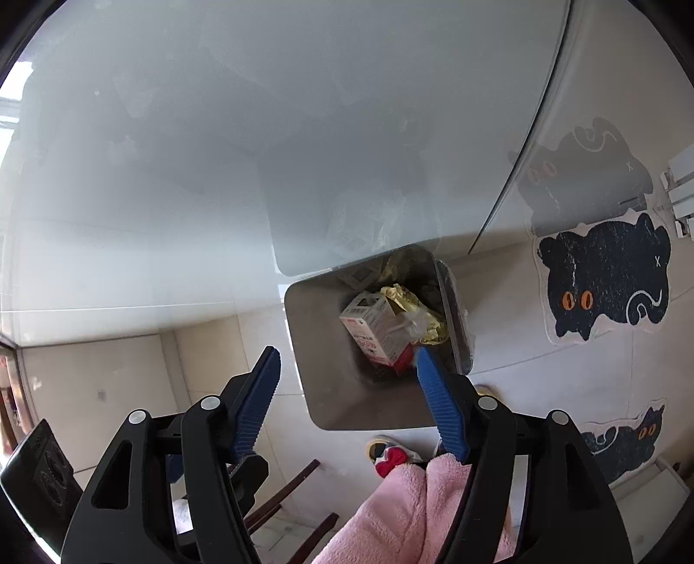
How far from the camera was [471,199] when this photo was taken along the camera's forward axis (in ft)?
0.52

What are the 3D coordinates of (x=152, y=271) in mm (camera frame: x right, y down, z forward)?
(-135, -9, 150)

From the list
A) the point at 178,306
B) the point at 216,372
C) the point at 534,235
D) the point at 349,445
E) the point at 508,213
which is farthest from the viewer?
the point at 216,372

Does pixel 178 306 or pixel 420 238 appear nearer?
pixel 420 238

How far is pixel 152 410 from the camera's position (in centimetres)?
76.8

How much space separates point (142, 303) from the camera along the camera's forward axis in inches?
9.51

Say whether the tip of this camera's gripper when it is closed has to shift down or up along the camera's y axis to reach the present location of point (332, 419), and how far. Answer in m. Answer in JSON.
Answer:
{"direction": "down", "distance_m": 0.140}

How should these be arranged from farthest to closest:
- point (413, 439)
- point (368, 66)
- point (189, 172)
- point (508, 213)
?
point (413, 439) → point (508, 213) → point (189, 172) → point (368, 66)

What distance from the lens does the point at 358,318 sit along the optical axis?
0.39 metres

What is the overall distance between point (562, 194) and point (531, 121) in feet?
0.55

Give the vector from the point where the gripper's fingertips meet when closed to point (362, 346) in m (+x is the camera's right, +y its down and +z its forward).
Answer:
(0.026, 0.065, 0.307)

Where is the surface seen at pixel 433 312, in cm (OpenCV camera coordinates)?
(13.9, 4.4, 41.0)

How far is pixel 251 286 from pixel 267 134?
28.1cm

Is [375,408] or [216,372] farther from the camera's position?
[216,372]

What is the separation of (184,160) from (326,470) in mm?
923

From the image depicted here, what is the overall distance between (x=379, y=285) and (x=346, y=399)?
7.31 inches

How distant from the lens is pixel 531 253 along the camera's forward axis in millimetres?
512

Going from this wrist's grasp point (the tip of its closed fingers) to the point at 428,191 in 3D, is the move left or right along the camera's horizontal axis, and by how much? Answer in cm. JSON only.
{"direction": "right", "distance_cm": 4.3}

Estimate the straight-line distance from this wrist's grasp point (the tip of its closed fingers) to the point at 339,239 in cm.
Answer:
9.8

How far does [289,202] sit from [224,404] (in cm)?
8.6

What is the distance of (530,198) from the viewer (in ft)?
0.58

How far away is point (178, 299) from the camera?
27.8cm

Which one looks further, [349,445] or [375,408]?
[349,445]

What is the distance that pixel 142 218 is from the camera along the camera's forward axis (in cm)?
8.1

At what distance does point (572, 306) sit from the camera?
1.538 ft

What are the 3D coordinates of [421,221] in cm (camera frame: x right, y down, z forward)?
(5.7, -4.8, 19.1)

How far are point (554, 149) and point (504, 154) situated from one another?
3.4 cm
